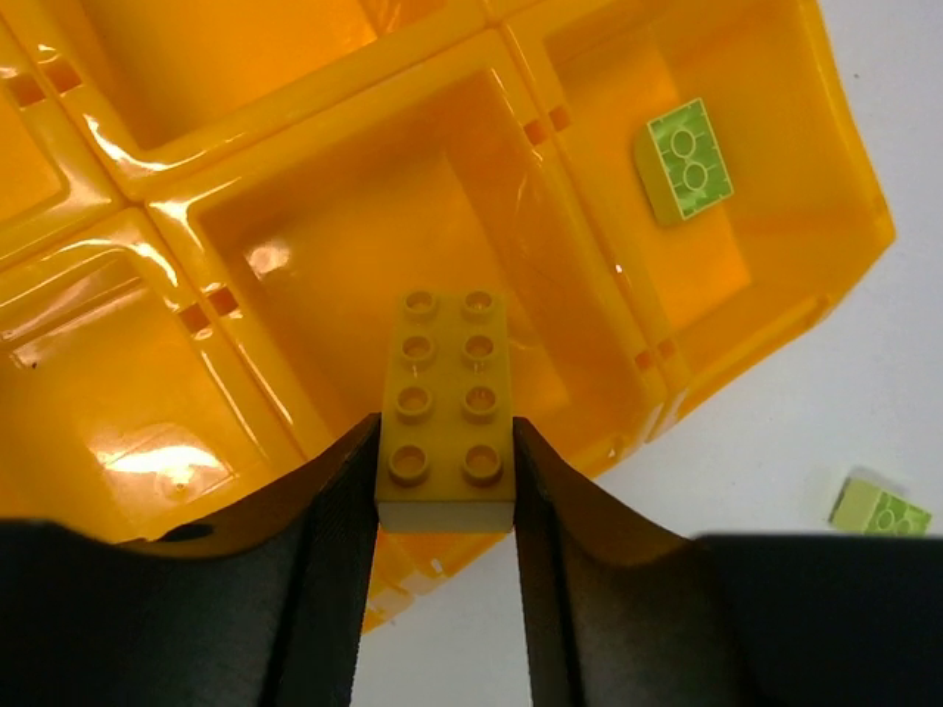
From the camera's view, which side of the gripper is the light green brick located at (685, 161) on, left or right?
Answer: right
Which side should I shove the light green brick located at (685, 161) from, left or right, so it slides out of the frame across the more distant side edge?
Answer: right
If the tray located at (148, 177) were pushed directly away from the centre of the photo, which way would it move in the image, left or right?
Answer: left
